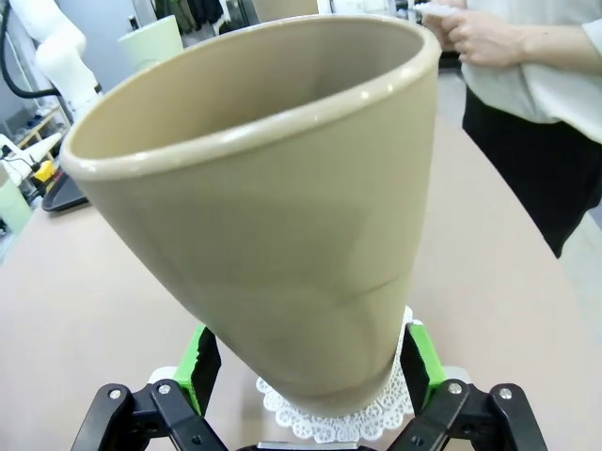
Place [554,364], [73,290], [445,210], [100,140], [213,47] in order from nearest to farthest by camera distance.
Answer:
[100,140] → [213,47] → [554,364] → [445,210] → [73,290]

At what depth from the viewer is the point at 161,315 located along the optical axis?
219 millimetres

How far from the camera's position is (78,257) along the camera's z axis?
29.3cm

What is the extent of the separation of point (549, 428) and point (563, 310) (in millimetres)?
72

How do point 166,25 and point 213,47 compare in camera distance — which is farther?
point 166,25

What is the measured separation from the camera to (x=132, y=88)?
0.082 metres

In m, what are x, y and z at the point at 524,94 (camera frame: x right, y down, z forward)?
(0.310, -0.195, 0.370)

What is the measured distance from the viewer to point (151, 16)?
3.121 m

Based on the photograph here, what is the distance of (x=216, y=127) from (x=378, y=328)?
0.273 feet

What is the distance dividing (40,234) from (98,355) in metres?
0.261

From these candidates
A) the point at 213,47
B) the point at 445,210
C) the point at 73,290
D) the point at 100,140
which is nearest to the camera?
the point at 100,140

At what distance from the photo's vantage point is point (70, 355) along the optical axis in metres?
0.207

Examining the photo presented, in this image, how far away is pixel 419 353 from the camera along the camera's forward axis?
0.108m

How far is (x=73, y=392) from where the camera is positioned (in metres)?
0.183

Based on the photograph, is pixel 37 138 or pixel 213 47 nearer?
pixel 213 47

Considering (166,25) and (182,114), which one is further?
(166,25)

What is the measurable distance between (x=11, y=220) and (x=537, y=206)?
1.083 m

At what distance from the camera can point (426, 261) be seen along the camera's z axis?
0.666 feet

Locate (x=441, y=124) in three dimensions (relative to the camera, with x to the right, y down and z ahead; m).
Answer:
(0.143, -0.113, 0.314)

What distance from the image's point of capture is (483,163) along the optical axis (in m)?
0.259

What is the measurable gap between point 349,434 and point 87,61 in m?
4.680

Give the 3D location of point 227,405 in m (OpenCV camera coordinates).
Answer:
(-0.041, 0.093, 0.165)
